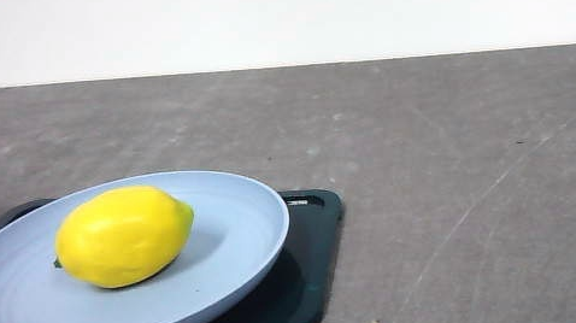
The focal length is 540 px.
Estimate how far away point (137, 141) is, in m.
0.56
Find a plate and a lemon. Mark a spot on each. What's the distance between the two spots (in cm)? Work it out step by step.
Plate: pixel (34, 312), depth ≈ 31.9 cm
Lemon: pixel (128, 232), depth ≈ 31.3 cm
Gap across the image ≈ 7.5 cm
Depth gap = 31.9 − 31.3 = 0.6 cm
Total distance = √(gap across the image² + depth gap²) = √(7.5² + 0.6²) = 7.5 cm
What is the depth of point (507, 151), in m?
0.47
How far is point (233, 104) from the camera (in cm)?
63.1
